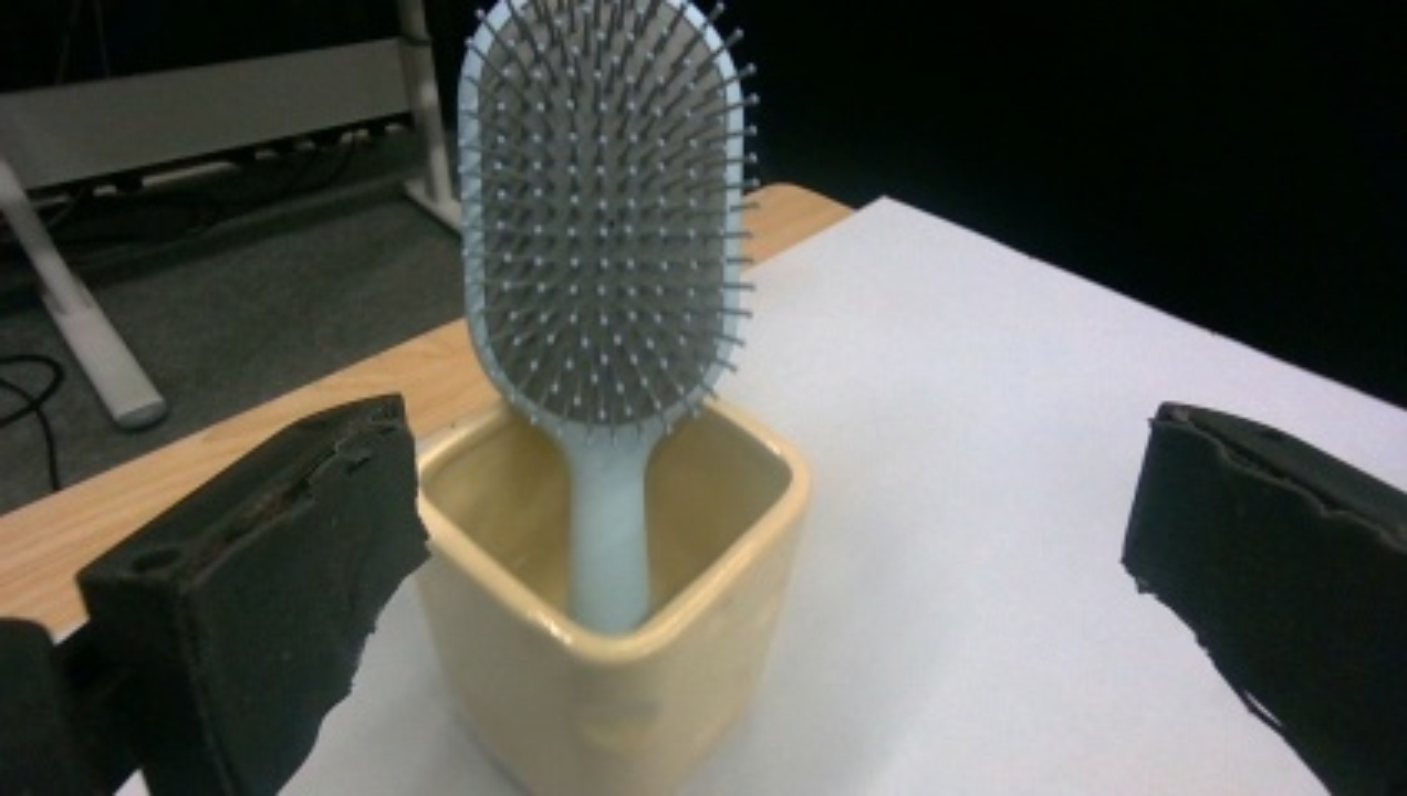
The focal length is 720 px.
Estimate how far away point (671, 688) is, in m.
0.159
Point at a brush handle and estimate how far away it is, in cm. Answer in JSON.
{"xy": [608, 462], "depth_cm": 19.2}
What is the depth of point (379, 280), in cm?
152.8
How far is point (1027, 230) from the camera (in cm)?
72.4
